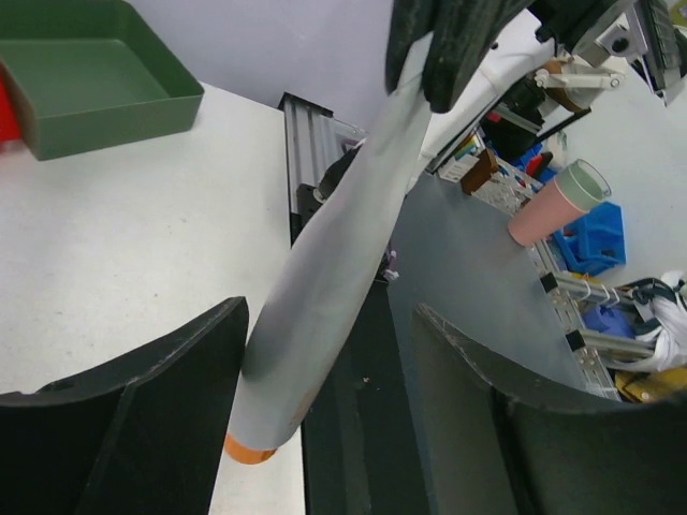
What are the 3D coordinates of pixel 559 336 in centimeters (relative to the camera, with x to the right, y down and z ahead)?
(37.7, 12.8, 72.3)

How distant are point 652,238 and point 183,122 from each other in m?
2.11

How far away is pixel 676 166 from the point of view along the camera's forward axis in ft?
5.97

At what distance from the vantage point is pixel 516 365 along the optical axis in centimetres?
9.0

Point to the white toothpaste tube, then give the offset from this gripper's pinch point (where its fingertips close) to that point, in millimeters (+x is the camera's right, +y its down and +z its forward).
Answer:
[333, 268], offset (3, -16, -45)

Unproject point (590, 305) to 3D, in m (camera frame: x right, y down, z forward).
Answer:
(0.501, 0.086, 0.839)

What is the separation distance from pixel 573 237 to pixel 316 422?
218.1 centimetres

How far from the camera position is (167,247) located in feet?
1.46

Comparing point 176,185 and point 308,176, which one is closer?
point 176,185

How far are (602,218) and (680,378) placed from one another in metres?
1.45

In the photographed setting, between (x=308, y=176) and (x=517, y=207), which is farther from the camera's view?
(x=517, y=207)

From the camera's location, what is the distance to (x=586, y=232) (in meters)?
2.15

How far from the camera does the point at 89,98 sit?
50.0 cm

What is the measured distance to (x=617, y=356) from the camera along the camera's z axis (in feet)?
2.59

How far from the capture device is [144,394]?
7.6 centimetres

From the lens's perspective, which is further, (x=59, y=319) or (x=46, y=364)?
(x=59, y=319)

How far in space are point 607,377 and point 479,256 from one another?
0.998ft

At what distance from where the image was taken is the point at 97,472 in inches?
2.50
